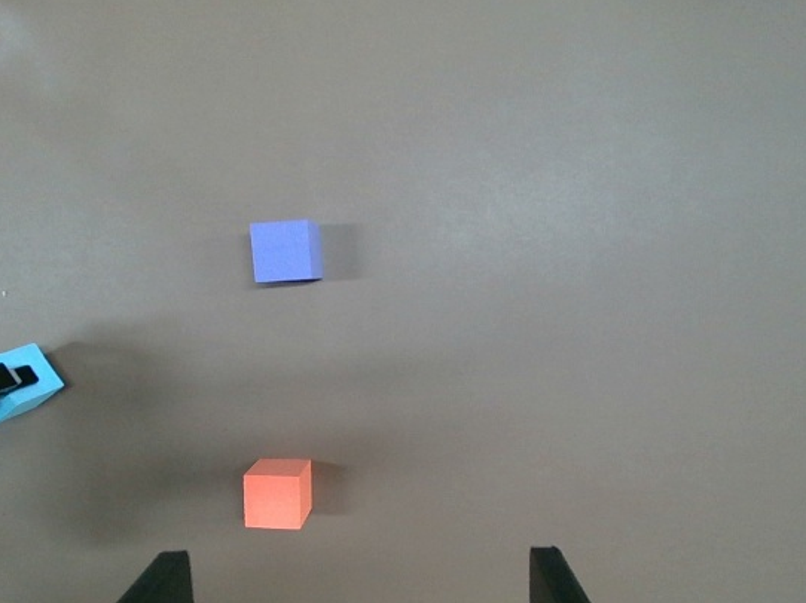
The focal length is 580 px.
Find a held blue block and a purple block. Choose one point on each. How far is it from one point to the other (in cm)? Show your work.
Held blue block: at (45, 382), depth: about 63.7 cm
Purple block: at (284, 253), depth: about 58.1 cm
Offset in the image plane: about 31.0 cm
Depth offset = 63.7 - 58.1 = 5.6 cm
Straight-line distance = sqrt(offset in the image plane^2 + depth offset^2) = sqrt(31.0^2 + 5.6^2) = 31.5 cm
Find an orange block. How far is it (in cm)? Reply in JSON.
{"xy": [277, 493], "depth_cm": 61.9}
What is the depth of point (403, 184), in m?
0.622
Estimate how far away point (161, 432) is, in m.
0.682
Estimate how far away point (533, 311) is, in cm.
63.3
